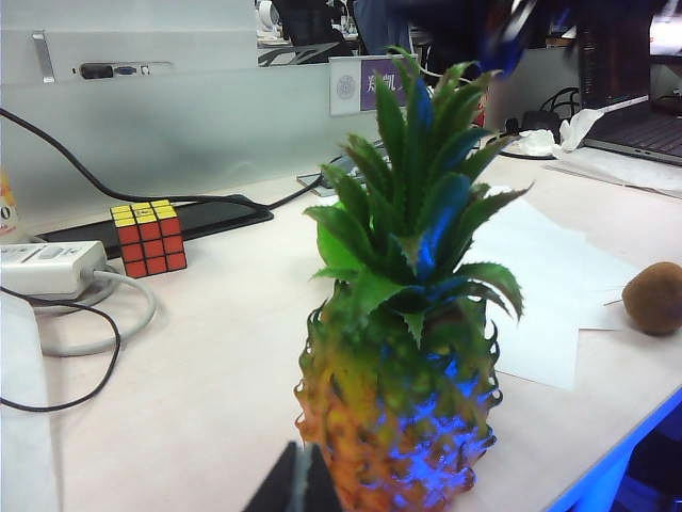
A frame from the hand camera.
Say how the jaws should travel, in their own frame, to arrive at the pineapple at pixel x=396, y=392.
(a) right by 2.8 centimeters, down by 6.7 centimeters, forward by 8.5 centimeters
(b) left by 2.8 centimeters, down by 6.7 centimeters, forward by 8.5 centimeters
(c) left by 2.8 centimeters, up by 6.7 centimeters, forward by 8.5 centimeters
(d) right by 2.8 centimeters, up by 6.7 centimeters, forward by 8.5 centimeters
(a) right by 2.8 centimeters, down by 6.7 centimeters, forward by 8.5 centimeters
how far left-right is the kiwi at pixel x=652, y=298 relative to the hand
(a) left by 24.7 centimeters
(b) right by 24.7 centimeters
(b) right by 24.7 centimeters
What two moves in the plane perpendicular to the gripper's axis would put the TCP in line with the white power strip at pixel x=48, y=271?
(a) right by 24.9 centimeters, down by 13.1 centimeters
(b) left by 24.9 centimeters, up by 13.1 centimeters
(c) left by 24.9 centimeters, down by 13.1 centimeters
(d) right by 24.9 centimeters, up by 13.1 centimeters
(c) left by 24.9 centimeters, down by 13.1 centimeters
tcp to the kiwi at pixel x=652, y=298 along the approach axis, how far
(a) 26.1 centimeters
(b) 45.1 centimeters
(a) 26.1 centimeters
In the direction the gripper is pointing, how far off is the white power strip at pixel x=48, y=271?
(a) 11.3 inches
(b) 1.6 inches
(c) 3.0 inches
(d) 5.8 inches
(a) 11.3 inches
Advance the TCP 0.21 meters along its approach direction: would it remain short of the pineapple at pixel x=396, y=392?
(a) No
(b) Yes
(a) No
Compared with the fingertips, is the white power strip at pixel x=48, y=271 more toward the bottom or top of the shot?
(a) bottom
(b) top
(b) top
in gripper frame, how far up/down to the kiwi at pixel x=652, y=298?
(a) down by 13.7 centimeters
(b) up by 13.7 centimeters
(a) down by 13.7 centimeters
